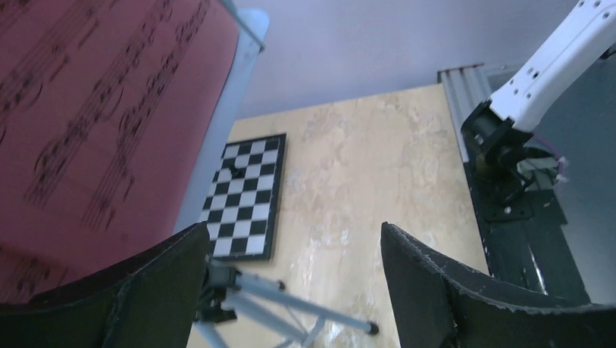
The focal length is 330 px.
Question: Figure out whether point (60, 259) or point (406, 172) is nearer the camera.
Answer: point (60, 259)

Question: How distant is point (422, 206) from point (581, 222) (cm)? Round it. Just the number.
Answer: 23

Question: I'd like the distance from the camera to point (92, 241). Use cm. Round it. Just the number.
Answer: 14

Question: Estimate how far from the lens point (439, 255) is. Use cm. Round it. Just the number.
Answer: 10

